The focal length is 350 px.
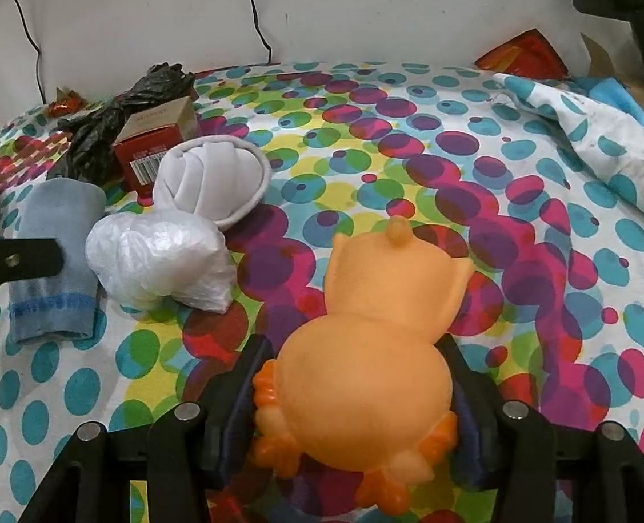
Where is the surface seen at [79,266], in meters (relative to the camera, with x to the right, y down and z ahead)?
(-0.123, 0.003, 0.149)

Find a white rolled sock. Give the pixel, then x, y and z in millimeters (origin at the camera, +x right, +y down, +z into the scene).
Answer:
(211,177), at (-49, -37, 148)

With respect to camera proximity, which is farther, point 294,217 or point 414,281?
point 294,217

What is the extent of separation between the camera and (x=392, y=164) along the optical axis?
0.631 feet

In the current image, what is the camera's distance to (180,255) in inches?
4.94

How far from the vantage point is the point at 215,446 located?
0.070 meters

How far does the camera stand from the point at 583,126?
0.161 m

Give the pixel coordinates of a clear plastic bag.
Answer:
[160,260]

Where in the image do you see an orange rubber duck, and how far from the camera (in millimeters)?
(374, 351), 84 millimeters

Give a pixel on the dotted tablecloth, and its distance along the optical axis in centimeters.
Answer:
[523, 265], 13.5 centimeters

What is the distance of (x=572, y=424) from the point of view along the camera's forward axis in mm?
93

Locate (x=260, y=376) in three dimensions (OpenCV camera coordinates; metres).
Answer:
(-0.018, 0.033, 0.096)

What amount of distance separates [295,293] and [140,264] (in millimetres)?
65

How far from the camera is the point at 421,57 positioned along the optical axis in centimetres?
28.3

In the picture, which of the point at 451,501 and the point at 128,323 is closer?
the point at 451,501

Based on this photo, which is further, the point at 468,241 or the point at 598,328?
the point at 468,241

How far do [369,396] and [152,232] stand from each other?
0.101 metres

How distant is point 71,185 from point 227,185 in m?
0.105

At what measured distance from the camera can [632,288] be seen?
12.0 cm

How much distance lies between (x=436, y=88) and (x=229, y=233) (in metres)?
0.200

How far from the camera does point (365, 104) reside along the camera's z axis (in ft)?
0.789

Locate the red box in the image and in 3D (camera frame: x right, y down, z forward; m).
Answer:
(154, 140), at (-0.096, -0.067, 0.176)

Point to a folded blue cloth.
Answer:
(68, 212)
